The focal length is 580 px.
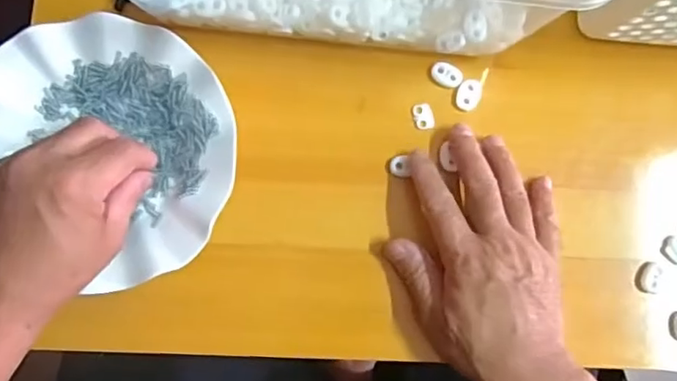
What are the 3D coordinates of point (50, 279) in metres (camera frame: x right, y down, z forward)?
(-0.156, 0.048, 0.315)

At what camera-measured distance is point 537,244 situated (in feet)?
1.228

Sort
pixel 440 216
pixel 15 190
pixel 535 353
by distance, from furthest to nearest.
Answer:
pixel 440 216 → pixel 535 353 → pixel 15 190

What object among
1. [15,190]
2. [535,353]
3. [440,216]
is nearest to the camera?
[15,190]

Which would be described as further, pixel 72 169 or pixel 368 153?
pixel 368 153

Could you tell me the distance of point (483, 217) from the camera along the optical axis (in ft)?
1.224

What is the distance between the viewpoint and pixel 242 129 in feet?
1.298

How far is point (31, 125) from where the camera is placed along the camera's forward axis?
1.333 ft

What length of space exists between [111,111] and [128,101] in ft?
0.045

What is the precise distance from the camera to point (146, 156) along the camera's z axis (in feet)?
1.202

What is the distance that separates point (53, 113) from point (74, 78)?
0.095 feet

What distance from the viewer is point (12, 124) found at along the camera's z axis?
1.314 ft

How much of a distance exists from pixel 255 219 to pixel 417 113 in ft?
0.453

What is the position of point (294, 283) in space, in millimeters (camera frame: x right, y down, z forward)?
(-31, 65, 402)

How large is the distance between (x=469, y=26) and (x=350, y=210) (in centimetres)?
16.0

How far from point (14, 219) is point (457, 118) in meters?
0.288

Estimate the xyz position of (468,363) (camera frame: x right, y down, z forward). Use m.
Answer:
(0.079, 0.106, 0.354)

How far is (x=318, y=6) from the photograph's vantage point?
383mm

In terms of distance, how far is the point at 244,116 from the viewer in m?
0.396

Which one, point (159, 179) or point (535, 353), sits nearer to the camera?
point (535, 353)

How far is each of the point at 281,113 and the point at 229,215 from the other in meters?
0.080

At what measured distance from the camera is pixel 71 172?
0.315 metres
